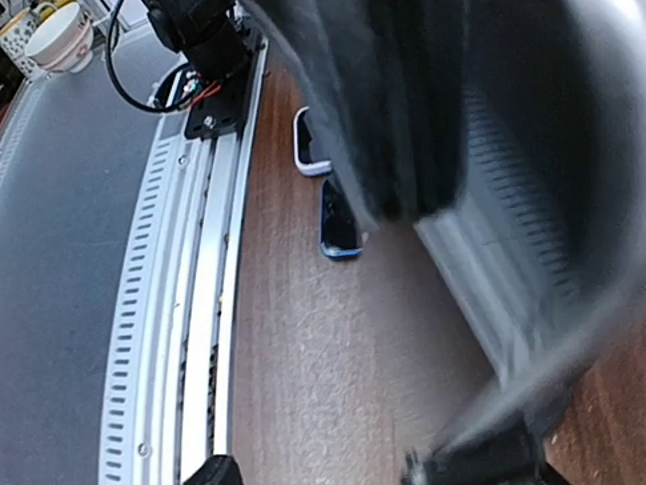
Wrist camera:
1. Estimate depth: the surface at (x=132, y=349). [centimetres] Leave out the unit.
36.3
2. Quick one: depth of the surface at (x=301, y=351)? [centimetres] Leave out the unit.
31.6
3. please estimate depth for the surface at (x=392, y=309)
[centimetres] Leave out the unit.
30.7
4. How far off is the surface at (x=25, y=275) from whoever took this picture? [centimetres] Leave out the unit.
45.9
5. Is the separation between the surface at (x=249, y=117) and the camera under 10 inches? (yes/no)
no
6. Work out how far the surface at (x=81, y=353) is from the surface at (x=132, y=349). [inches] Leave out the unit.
2.6
